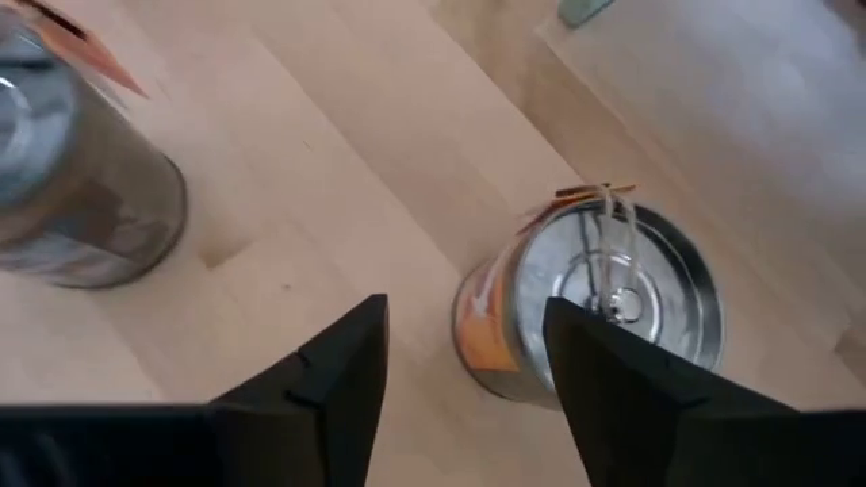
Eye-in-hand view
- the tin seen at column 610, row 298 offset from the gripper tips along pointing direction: 3.5 cm
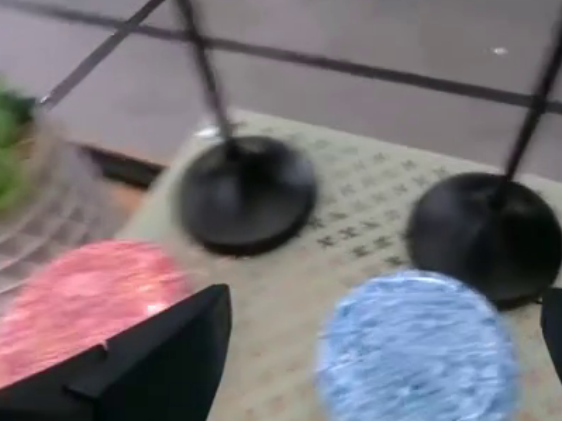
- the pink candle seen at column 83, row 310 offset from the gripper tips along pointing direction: 3.6 cm
